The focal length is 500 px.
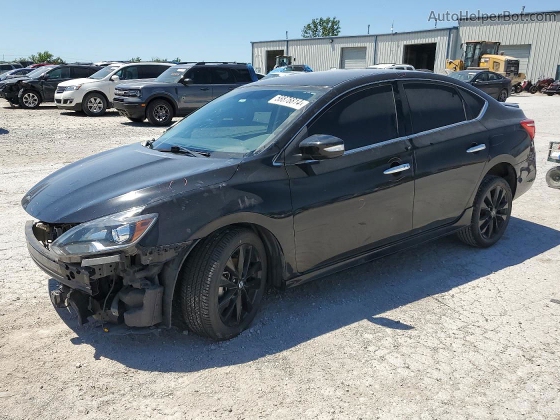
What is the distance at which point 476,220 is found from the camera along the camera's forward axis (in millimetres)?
4969

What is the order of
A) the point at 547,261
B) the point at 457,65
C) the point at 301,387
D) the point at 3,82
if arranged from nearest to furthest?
the point at 301,387, the point at 547,261, the point at 3,82, the point at 457,65

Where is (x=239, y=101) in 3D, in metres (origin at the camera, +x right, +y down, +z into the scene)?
(-0.35, -0.94, 4.36)

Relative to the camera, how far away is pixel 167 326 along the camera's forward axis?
10.3 ft

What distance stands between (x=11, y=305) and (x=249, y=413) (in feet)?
7.28

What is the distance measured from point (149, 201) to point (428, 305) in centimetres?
233

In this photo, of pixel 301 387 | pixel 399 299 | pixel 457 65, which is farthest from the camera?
pixel 457 65

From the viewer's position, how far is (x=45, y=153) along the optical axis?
10.1 meters

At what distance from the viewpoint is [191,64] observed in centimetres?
1589

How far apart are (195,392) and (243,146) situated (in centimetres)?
172

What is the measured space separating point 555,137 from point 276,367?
12554mm

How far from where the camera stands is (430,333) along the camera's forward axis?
3.55 m

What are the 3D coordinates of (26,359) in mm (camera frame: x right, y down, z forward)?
(-1611, 947, 3137)

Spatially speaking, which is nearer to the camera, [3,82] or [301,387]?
[301,387]

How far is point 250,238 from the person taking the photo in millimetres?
3327

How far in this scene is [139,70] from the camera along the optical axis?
18.5 meters

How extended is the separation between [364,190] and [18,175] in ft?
21.3

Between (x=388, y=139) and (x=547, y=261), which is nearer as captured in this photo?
(x=388, y=139)

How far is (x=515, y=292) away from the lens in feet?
14.0

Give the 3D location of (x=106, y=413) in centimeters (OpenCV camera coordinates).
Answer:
(-94, 110, 268)

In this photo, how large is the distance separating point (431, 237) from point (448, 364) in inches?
62.6

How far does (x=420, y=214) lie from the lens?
437cm

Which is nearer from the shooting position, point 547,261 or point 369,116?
point 369,116
